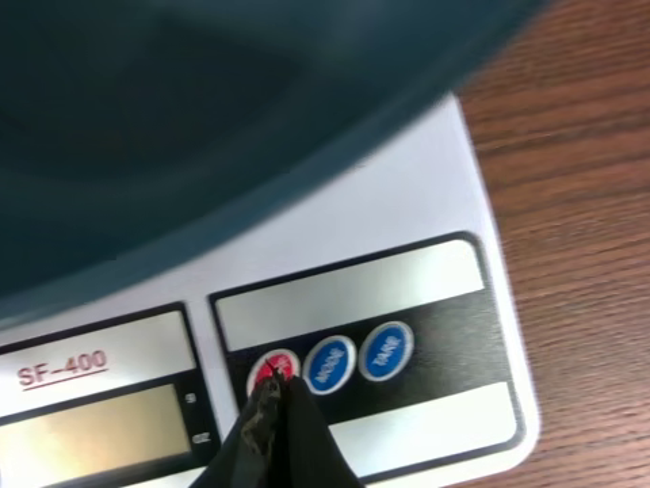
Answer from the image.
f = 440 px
Could you estimate how far the spot at (x=243, y=336) is from the camera in cm? -> About 10.9cm
quick q: the spot at (x=402, y=209) under 6cm from the cam? Write 1 for yes and 0 for no. -> 0
At what distance from the camera does the spot at (x=405, y=343) appear in cm? -> About 11.1cm
